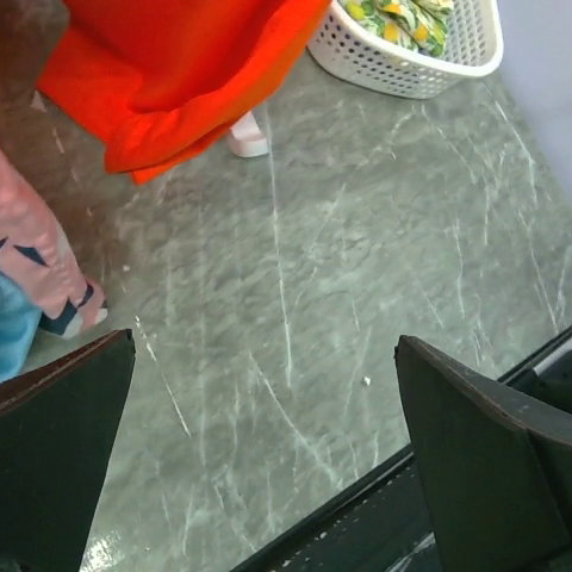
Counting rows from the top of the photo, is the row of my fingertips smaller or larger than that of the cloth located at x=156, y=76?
larger

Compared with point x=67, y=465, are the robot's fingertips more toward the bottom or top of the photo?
top

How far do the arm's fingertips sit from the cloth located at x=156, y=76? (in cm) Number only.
30.0

